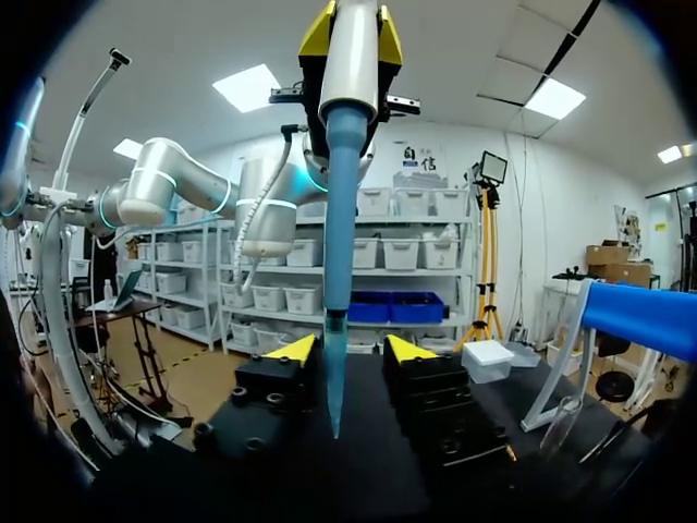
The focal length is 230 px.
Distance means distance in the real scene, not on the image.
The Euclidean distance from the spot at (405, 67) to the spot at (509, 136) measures 5.4 ft.
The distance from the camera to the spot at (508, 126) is 6.6 ft.
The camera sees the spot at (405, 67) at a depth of 4.7 ft.
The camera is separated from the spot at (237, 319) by 7.5 ft.
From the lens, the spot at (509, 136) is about 6.9 ft away.
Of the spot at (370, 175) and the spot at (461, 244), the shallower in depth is the spot at (461, 244).
